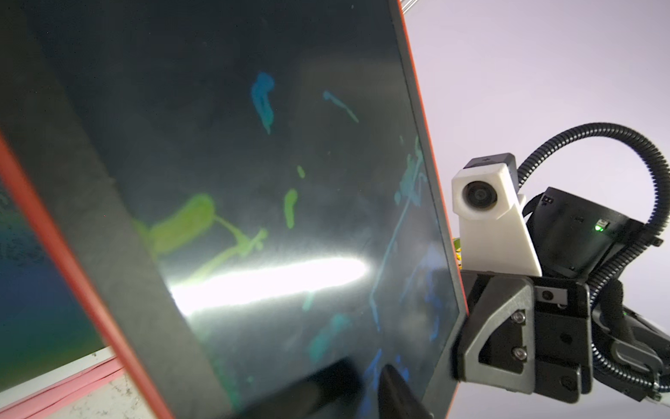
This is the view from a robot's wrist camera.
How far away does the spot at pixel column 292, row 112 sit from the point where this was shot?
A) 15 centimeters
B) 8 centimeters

B)

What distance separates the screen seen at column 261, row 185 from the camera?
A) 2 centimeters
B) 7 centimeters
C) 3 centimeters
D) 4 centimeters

B)

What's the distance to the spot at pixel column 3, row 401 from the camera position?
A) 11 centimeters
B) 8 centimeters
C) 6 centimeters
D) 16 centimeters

D)

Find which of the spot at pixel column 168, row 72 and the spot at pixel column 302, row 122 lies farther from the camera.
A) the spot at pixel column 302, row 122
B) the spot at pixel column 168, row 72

A)

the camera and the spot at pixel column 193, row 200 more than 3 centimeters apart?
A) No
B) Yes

B)

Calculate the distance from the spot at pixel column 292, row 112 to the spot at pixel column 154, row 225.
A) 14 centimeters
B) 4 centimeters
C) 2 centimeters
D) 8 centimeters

B)

